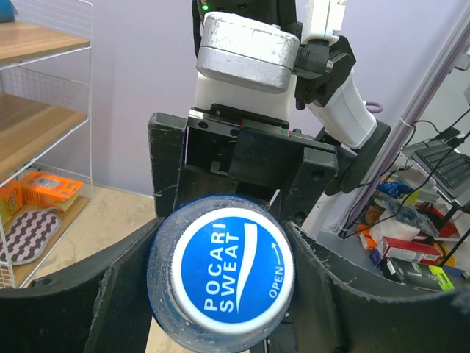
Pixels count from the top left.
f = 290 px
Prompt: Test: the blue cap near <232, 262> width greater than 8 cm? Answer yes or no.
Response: No.

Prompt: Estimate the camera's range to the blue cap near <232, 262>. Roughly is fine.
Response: Estimated at 10 cm.

